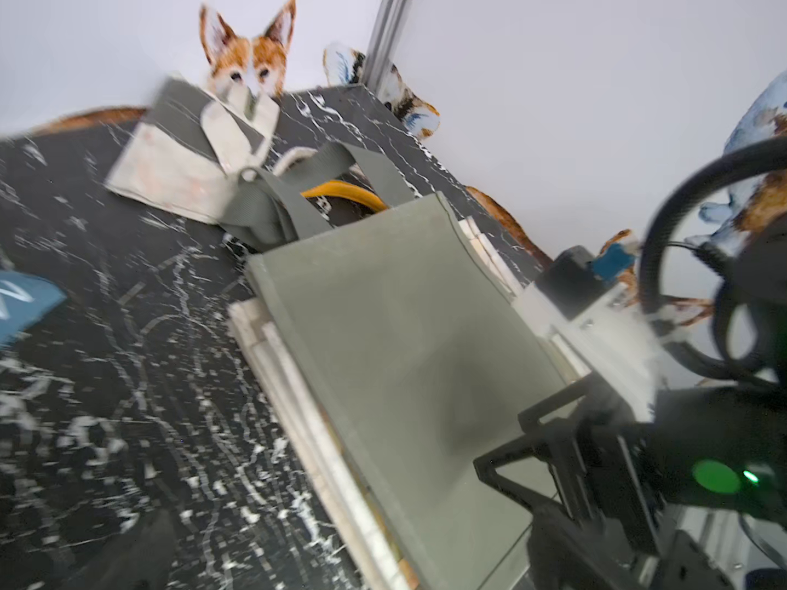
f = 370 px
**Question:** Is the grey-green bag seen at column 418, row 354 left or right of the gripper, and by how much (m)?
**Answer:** Right by 0.060 m

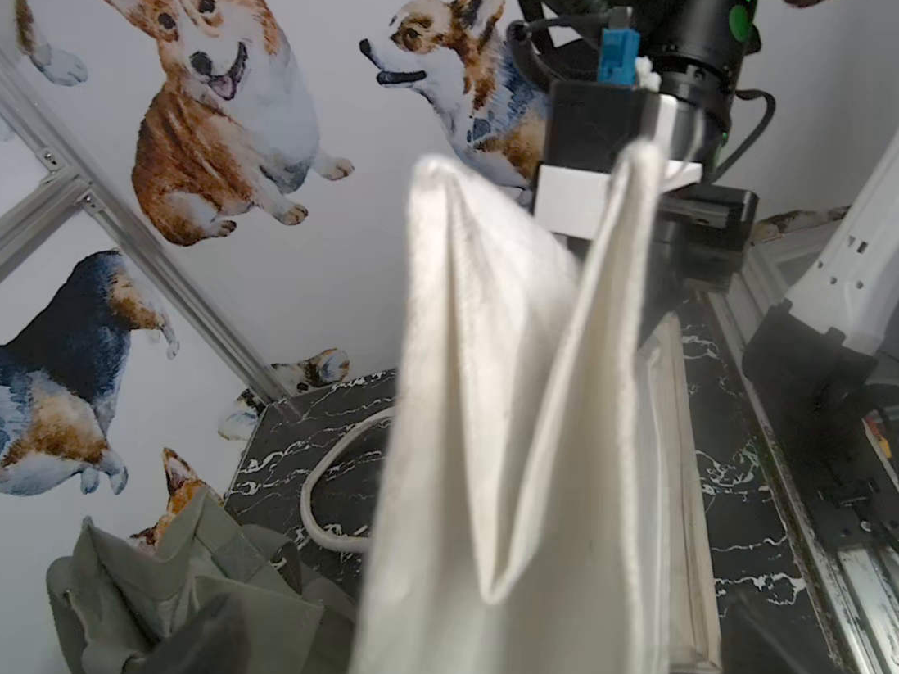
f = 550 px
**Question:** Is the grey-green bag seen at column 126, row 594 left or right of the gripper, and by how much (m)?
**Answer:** Left by 0.275 m

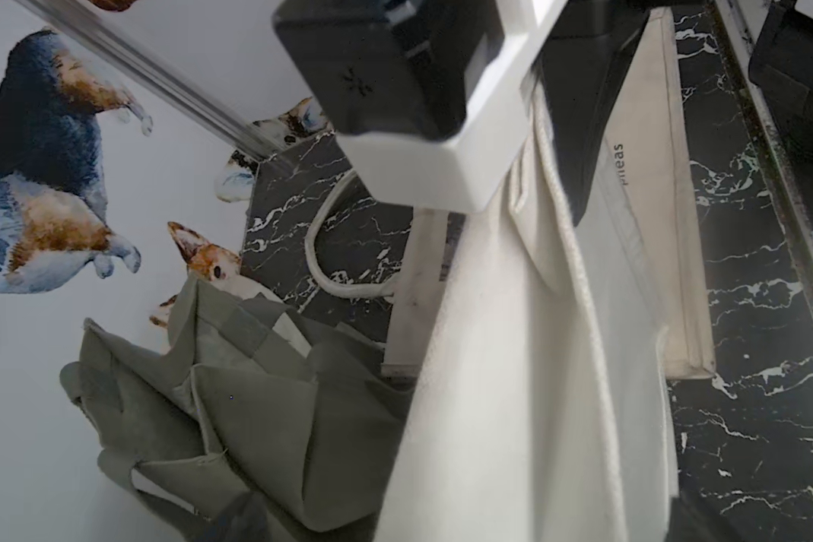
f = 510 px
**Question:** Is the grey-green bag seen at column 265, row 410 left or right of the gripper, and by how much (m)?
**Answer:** Left by 0.138 m

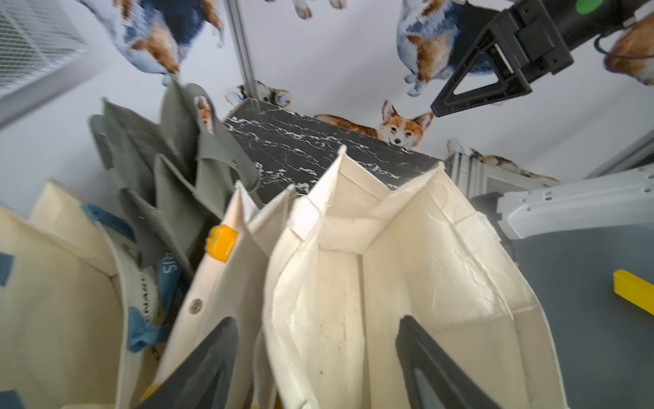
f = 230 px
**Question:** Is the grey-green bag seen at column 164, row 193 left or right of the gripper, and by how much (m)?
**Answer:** Left by 0.174 m

